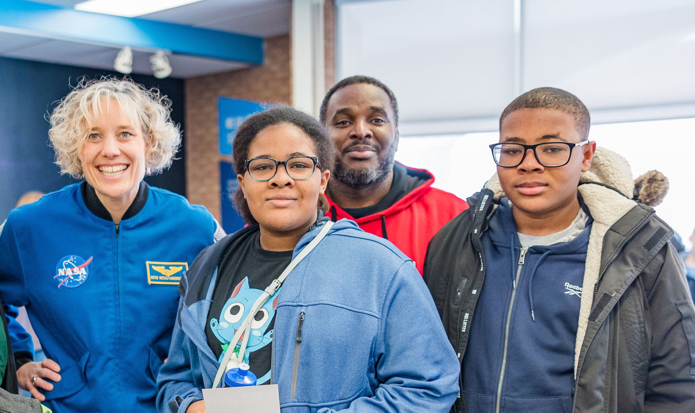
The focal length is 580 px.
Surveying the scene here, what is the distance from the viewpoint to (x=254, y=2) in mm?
6168

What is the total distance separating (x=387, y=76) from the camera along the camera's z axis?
5910 millimetres

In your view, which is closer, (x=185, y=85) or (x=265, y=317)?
(x=265, y=317)

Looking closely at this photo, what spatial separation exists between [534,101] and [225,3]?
5.08 meters

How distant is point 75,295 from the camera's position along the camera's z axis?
2.00 meters

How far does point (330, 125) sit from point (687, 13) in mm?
3890

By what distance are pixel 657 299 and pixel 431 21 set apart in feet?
15.2

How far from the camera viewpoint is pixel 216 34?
707 cm

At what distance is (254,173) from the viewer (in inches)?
64.0

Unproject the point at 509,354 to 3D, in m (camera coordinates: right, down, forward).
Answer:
(0.46, 0.42, 1.62)

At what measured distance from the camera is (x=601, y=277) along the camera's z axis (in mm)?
1580

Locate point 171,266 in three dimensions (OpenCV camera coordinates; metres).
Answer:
(-0.63, 0.21, 2.08)

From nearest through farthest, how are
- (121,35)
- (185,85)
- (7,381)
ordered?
(7,381) < (121,35) < (185,85)

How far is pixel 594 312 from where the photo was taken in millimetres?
1545

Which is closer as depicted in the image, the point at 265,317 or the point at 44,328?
the point at 265,317

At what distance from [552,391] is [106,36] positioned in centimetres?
587

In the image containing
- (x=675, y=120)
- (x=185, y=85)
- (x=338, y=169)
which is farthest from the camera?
(x=185, y=85)

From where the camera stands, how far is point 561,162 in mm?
1652

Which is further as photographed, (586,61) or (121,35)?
(121,35)

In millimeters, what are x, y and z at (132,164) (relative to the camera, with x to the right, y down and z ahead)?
(-772, -152, 2084)

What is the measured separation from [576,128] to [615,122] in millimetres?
3751

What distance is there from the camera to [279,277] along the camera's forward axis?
60.4 inches

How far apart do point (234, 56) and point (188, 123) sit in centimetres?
179
